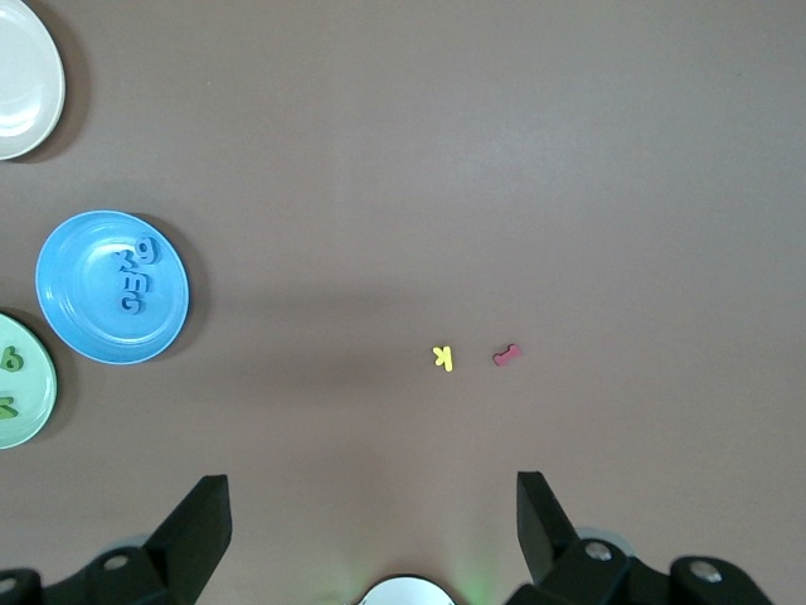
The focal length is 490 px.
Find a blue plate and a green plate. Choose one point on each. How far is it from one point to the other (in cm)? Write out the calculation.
Blue plate: at (76, 270), depth ≈ 62.4 cm
Green plate: at (23, 392), depth ≈ 66.1 cm
Difference in the image plane ≈ 19.2 cm
Depth difference = 66.1 − 62.4 = 3.7 cm
Distance = √(difference in the image plane² + depth difference²) = √(19.2² + 3.7²) = 19.6 cm
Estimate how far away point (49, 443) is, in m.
0.689
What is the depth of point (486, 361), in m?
0.637
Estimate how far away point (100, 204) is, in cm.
61.9
